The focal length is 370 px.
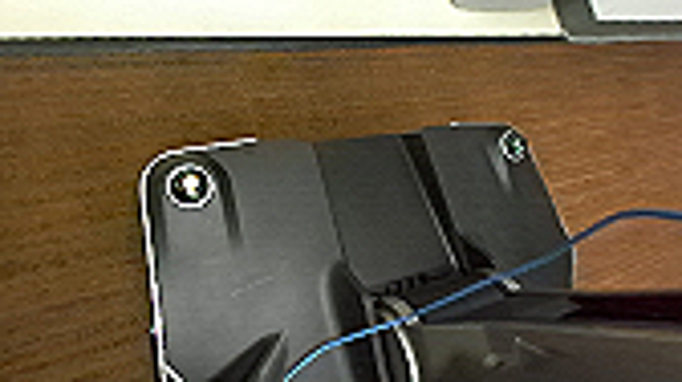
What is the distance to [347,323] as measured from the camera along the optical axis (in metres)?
0.443

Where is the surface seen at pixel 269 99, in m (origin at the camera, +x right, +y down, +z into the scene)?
(-0.134, -0.174, 0.699)

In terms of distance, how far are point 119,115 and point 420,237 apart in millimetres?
498

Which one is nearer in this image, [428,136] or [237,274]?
[237,274]

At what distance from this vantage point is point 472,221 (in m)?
0.575

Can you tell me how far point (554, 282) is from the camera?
0.587m

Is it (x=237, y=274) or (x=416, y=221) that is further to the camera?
(x=416, y=221)

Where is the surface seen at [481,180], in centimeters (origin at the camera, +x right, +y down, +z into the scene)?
(23.3, -1.8, 61.2)

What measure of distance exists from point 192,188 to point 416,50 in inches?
28.02

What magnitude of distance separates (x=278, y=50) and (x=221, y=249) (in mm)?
561

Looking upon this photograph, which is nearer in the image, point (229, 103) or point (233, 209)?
point (233, 209)

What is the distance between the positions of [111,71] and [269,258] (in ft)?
1.517

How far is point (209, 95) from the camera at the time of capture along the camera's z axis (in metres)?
0.677

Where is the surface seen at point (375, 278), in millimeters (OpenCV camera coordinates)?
(49, 121, 514)

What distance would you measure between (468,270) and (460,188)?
13.6 cm

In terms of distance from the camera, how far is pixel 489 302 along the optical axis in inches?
16.02

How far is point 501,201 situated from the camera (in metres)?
0.613

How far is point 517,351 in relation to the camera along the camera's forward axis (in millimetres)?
273

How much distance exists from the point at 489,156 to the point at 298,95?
14.53 inches

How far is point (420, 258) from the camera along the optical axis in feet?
1.815

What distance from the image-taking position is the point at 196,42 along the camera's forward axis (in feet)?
2.744
